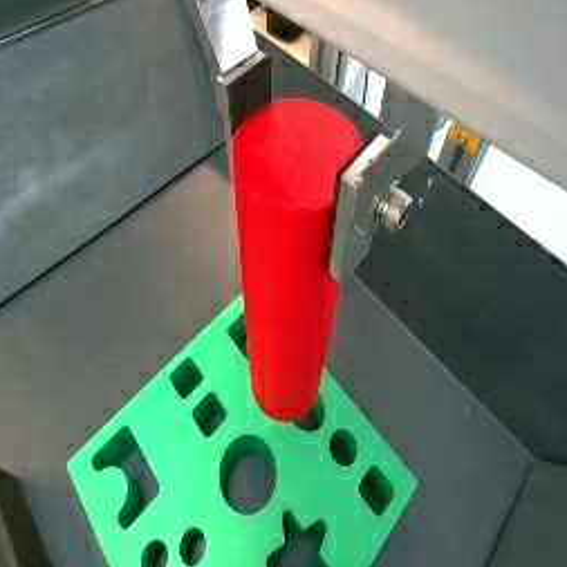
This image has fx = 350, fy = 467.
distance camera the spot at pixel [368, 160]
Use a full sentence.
The spot at pixel [368, 160] lies at roughly 4.4 inches from the camera.
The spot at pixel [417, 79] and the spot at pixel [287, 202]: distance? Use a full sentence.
The spot at pixel [417, 79] and the spot at pixel [287, 202] sit about 2.3 inches from each other.
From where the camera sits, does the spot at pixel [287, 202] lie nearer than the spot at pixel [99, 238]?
yes
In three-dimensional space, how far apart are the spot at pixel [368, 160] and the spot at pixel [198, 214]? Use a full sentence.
In the real scene, the spot at pixel [368, 160] and the spot at pixel [198, 214] are separated by 17.5 inches, point to point.
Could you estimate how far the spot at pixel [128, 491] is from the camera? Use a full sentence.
The spot at pixel [128, 491] has a depth from the camera of 12.4 inches.
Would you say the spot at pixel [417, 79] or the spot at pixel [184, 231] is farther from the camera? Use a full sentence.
Looking at the spot at pixel [417, 79] and the spot at pixel [184, 231], the one further back is the spot at pixel [184, 231].
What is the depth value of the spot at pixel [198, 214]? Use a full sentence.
From the lens, the spot at pixel [198, 214] is about 20.6 inches away.
